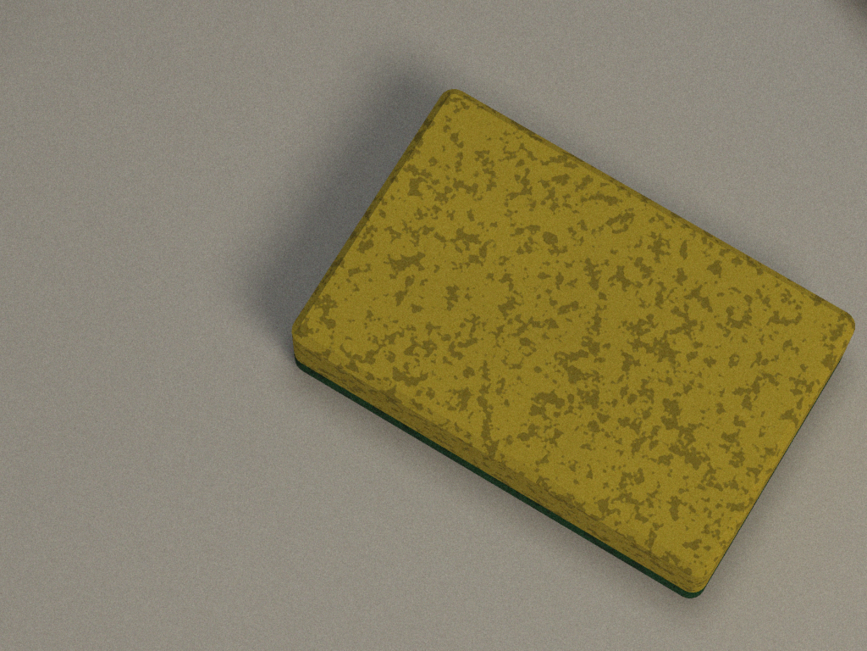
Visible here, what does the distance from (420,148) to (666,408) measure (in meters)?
0.086

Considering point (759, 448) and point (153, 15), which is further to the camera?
point (153, 15)

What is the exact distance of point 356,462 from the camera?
790 millimetres

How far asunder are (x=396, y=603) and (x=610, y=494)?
0.060 m

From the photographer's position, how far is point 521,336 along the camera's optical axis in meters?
0.771

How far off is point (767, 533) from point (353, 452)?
0.102 meters

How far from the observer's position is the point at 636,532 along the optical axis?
0.758 m

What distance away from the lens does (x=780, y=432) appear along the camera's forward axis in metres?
0.765

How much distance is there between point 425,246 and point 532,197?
2.8 cm

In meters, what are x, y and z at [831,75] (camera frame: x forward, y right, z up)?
(0.819, 0.100, 0.063)

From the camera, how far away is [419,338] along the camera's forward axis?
77.0 cm

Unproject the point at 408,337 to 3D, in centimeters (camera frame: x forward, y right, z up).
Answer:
(77.0, -0.6, -0.3)

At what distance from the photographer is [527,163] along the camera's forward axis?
0.783 meters

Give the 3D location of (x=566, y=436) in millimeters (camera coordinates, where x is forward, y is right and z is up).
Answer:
(764, 31, -26)

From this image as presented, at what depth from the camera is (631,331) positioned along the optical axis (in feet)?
2.531

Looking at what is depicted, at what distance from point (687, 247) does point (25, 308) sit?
0.162 metres

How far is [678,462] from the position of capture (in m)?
0.762

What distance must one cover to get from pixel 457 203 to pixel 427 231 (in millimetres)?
10

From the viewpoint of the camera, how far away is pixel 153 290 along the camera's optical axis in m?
0.802
